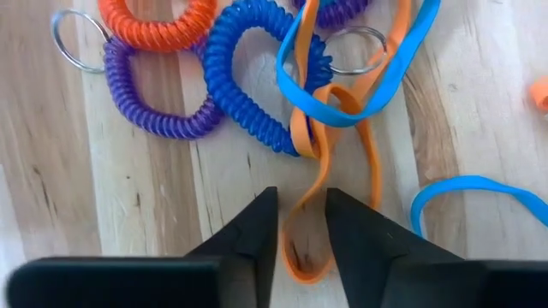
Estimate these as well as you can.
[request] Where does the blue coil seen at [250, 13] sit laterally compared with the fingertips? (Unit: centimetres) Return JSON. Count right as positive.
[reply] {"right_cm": -1.8}
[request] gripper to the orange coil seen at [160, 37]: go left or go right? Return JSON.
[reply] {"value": "left"}
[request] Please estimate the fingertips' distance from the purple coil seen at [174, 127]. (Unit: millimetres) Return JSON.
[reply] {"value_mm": 56}
